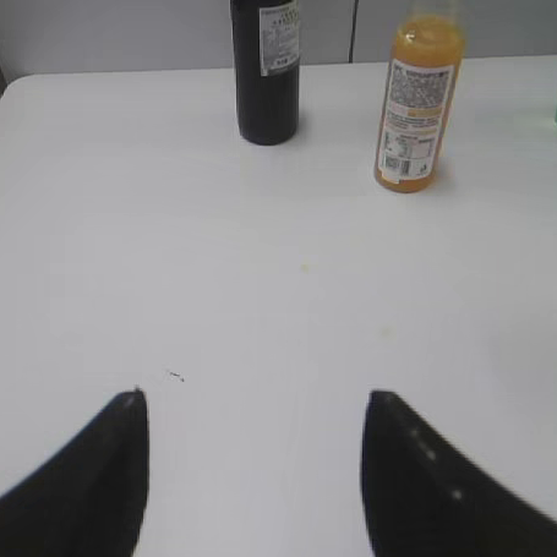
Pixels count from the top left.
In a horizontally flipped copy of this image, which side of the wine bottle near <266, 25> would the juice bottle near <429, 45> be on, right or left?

left

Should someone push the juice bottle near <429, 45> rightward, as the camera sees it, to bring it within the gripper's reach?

no

